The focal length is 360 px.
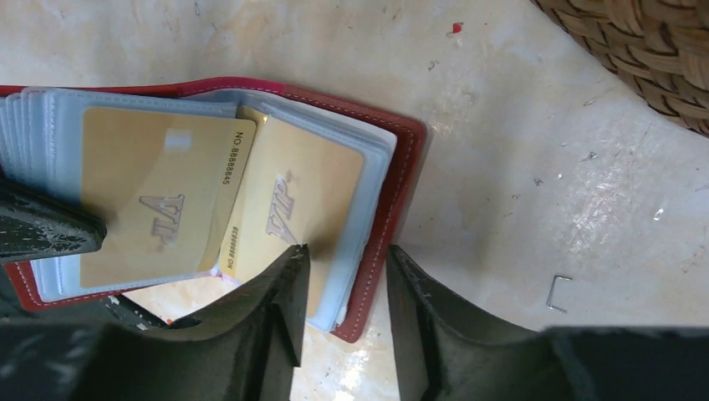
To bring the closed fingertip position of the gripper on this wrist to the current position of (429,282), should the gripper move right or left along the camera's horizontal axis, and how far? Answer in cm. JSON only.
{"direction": "right", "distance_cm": 2.5}

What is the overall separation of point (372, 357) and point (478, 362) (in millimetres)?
135

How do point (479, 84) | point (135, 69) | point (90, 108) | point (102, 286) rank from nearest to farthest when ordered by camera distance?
point (90, 108), point (479, 84), point (102, 286), point (135, 69)

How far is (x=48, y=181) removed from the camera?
10.9 cm

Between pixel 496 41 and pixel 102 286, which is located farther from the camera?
pixel 102 286

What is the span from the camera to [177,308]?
21.4 centimetres

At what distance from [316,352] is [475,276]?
0.09m

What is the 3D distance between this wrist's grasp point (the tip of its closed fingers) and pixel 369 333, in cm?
4.5

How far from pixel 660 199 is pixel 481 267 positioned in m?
0.06

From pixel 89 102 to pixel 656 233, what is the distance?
0.18m

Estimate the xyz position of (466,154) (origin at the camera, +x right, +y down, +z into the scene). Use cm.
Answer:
(4.1, -1.7, 13.1)

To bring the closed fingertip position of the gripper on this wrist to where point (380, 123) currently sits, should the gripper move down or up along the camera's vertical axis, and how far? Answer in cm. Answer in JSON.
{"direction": "up", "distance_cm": 5.1}

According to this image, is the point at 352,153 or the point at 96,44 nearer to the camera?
the point at 352,153

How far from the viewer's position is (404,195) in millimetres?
143

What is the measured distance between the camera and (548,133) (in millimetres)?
120

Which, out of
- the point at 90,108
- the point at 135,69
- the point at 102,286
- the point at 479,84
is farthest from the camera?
the point at 135,69

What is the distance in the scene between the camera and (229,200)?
15.9cm

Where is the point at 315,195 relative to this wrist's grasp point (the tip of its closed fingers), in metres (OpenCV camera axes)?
(-0.011, -0.024, -0.008)

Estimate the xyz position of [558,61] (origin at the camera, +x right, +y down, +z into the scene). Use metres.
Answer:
(0.065, -0.045, 0.114)

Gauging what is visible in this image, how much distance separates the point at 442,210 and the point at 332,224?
0.04m

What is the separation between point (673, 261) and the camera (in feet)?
0.38

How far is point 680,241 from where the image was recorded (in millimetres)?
113

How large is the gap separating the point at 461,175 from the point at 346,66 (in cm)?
6.1

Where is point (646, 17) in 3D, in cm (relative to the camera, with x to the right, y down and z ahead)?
(5.3, -3.4, 6.5)

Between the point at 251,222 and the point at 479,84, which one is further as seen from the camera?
the point at 251,222

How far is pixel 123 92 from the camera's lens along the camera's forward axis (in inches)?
4.76

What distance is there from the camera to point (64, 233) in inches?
4.50
